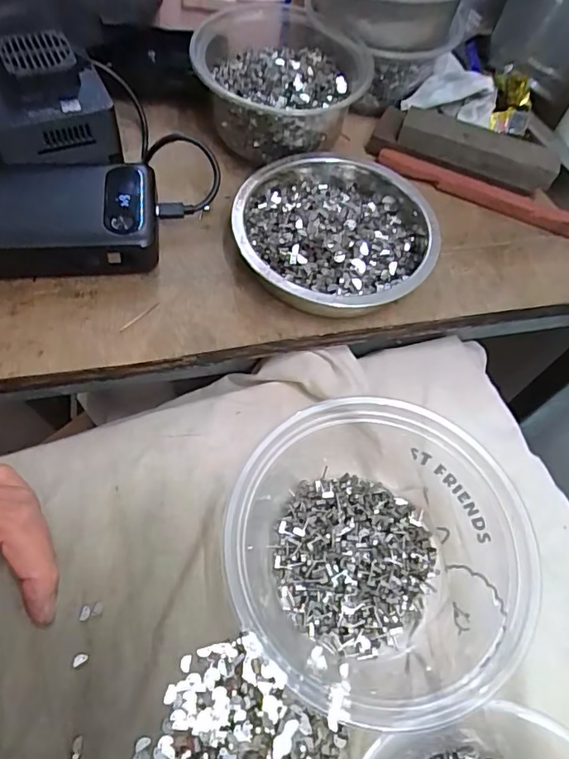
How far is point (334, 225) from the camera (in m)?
0.31
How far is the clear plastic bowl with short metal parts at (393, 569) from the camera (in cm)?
25.4
